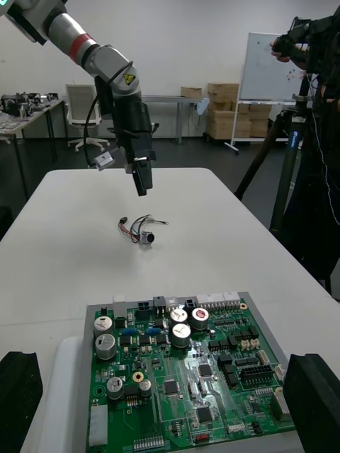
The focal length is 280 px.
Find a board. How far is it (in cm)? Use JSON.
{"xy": [196, 393], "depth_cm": 23.0}
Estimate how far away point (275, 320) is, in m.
0.493
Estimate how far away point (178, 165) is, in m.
3.898
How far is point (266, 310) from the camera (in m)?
0.514
